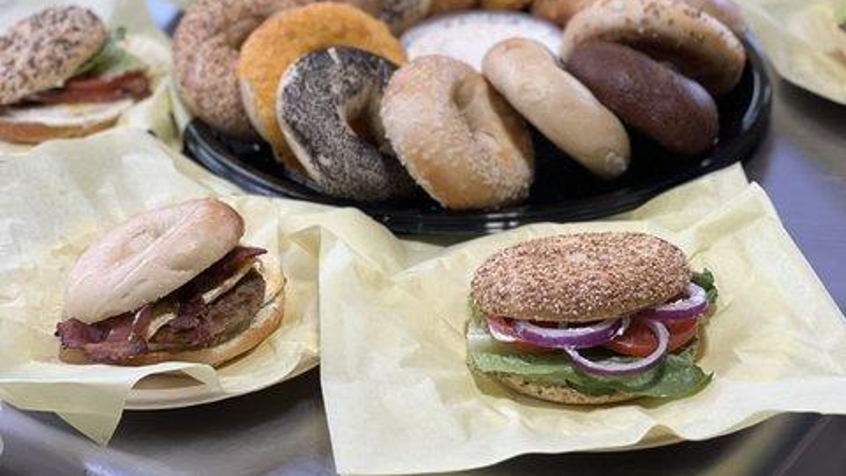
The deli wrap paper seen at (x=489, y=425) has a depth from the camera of 105.3 cm.
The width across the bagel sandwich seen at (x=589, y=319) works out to 12.2 cm.
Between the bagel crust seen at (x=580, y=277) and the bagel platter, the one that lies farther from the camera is the bagel platter.
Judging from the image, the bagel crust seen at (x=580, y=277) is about 11.4 cm long.
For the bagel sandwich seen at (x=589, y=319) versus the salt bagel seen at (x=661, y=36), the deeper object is the salt bagel.
